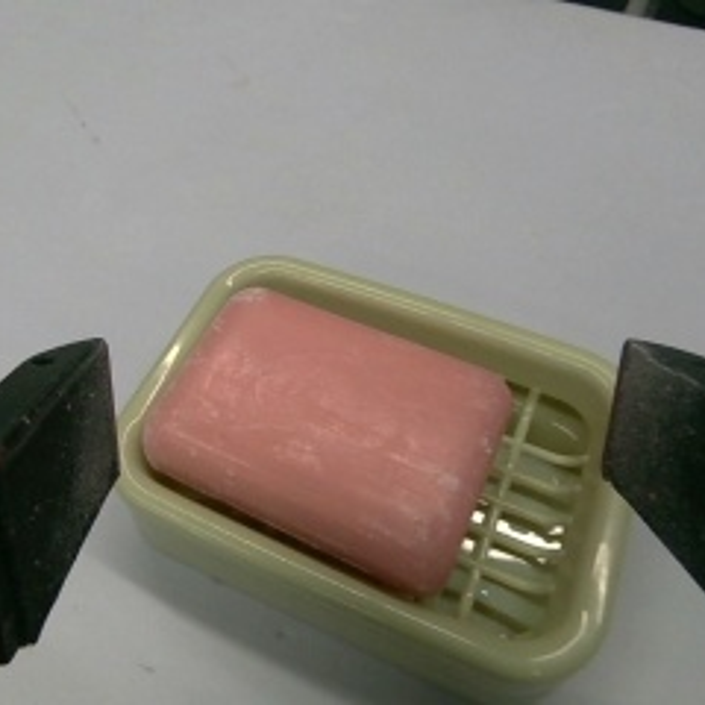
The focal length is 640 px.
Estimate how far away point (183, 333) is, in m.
0.177
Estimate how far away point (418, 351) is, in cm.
15.3
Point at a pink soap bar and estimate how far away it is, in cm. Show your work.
Pixel: (318, 421)
Edge pixels: (176, 374), (476, 494)
Size in the image = sqrt((476 - 176)**2 + (494 - 374)**2) = 323 px
Real size ~ 7.4 cm
Depth = focal length * real size / size in the image = 640 * 7.4 / 323 = 14.7 cm
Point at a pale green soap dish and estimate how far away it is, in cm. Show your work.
Pixel: (503, 633)
Edge pixels: (144, 380), (617, 558)
Size in the image = sqrt((617 - 144)**2 + (558 - 380)**2) = 505 px
Real size ~ 11.9 cm
Depth = focal length * real size / size in the image = 640 * 11.9 / 505 = 15.1 cm
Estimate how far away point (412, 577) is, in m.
0.134
